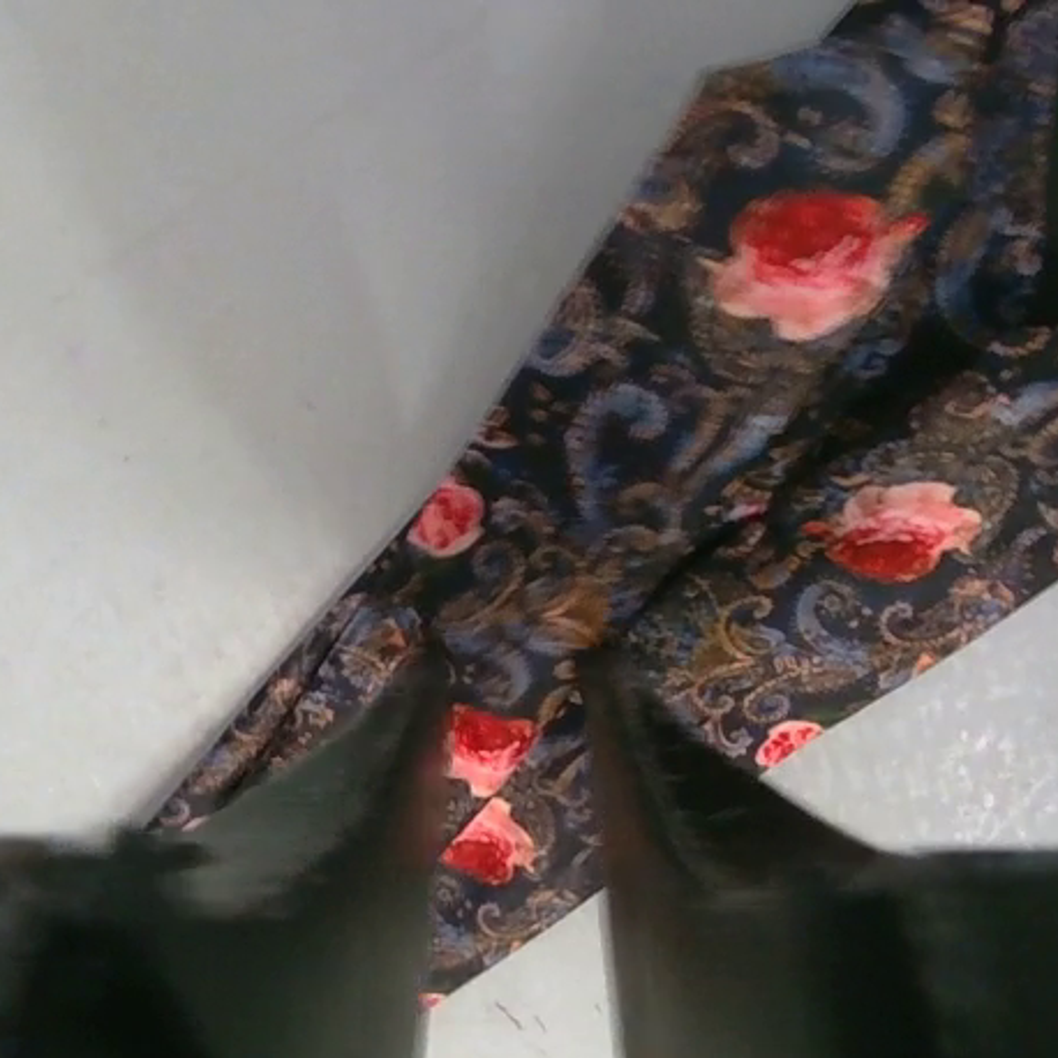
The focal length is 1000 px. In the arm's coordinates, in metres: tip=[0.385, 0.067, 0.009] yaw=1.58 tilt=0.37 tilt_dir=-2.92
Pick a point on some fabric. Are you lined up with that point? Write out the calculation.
Fabric: at (800, 463)
Spot straight below the gripper: (514, 675)
Offset right in the picture ≈ 0.037 m
Offset up in the picture ≈ 0.037 m
Picture right, in the arm's axes = (cos(yaw), sin(yaw)) = (cos(1.58), sin(1.58)) = (-0.009, 1.000)
Picture up, in the arm's axes = (-sin(yaw), cos(yaw)) = (-1.000, -0.009)
Move = offset right × picture right + offset up × picture up = 0.037 × (-0.009, 1.000) + 0.037 × (-1.000, -0.009) = (-0.037, 0.037) m
Target = tip + move = (0.385, 0.067) + (-0.037, 0.037) = (0.348, 0.104) m
Distance to move = √((-0.037)² + 0.037²) = 0.052 m
Lined up (within 0.02 m)? 0.052 ≥ 0.02, so no
